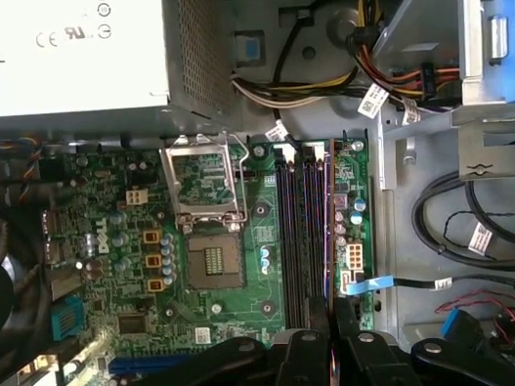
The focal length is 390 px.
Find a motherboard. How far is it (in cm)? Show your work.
Position in the image: (200, 248)
Edges: (82, 279), (372, 254)
Apparent span = sqrt((372 - 82)^2 + (279 - 254)^2) = 291 px
True span: about 22.3 cm
Distance = focal length * true span / apparent span = 390 * 22.3 / 291 = 29.9 cm
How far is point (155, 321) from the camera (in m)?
0.30
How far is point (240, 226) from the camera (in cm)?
28.9
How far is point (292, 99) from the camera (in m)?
0.28
